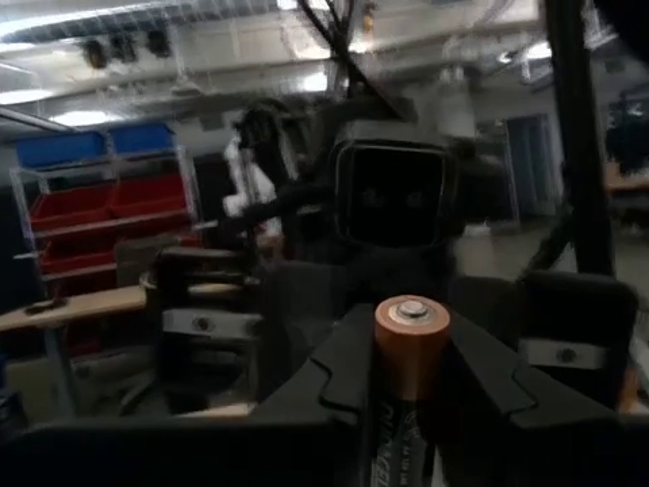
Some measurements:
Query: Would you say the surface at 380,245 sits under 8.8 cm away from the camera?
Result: No.
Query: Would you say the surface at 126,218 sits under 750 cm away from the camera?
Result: Yes.
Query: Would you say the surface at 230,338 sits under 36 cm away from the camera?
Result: Yes.
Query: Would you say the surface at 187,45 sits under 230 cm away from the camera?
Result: No.
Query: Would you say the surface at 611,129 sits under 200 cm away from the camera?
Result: No.
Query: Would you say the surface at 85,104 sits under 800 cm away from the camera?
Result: Yes.
